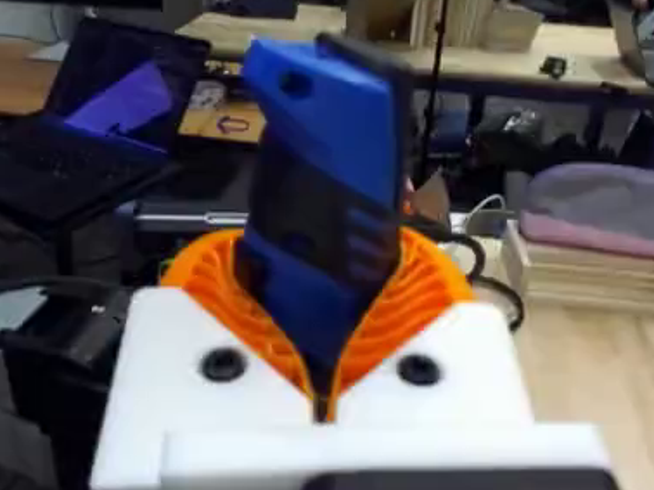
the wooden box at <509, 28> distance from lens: 95.9 in
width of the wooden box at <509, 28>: 7.8 in
